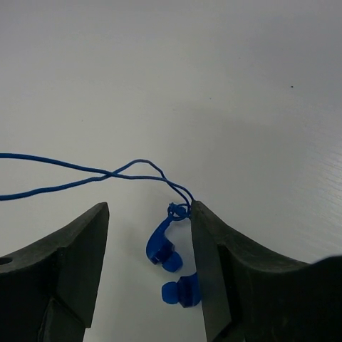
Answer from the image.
what's the real distance the spot at pixel x=65, y=257 to the spot at pixel x=185, y=50
Options: 9.0 cm | 16.9 cm
16.9 cm
I'm checking: the spot at pixel x=65, y=257 further than 4.2 cm from the camera?
Options: Yes | No
Yes
Range to the spot at pixel x=167, y=48?
Options: 20.8 cm | 38.0 cm | 6.3 cm | 11.4 cm
20.8 cm
distance camera the spot at pixel x=267, y=226
Options: 15.1 cm | 9.8 cm
15.1 cm
Would you say the spot at pixel x=159, y=44 or the spot at pixel x=237, y=97 is farther from the camera?
Options: the spot at pixel x=159, y=44 | the spot at pixel x=237, y=97
the spot at pixel x=159, y=44
Does the spot at pixel x=185, y=50 appear closer to the camera than the spot at pixel x=341, y=103 in this picture?
Options: Yes | No
No
